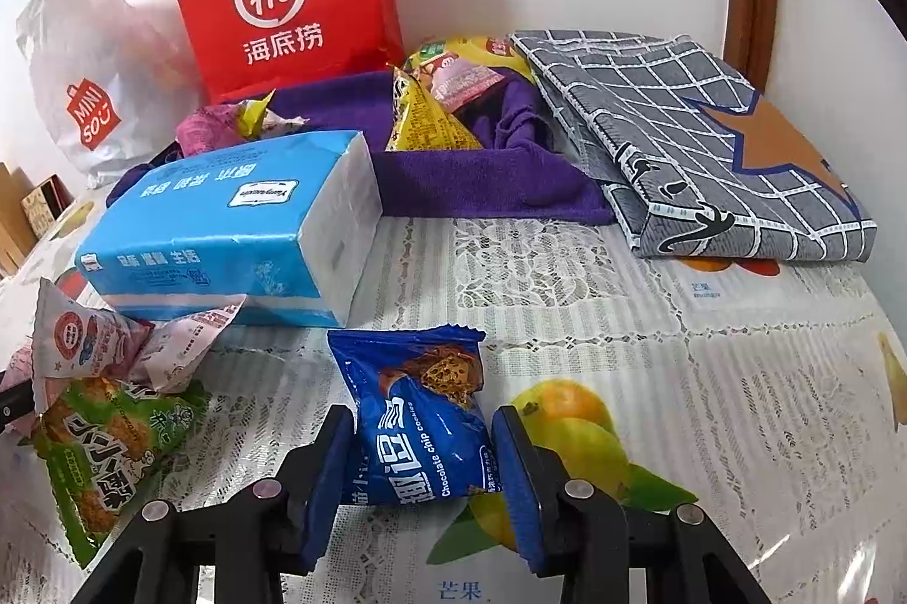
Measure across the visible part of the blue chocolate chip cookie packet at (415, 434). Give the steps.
Actual span ≈ 5.3 cm
Edge pixels: (407, 330), (421, 502)
Span in pixels = √((421 - 407)² + (502 - 330)²) = 173 px
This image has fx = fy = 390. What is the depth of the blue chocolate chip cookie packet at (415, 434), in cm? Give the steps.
Depth = focal length × actual span / span in pixels = 390 × 5.3 / 173 = 11.9 cm
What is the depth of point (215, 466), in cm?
12.4
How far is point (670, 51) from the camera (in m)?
0.27
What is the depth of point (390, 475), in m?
0.10
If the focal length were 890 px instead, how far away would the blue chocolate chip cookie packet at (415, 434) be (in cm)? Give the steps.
Depth = focal length × actual span / span in pixels = 890 × 5.3 / 173 = 27.3 cm
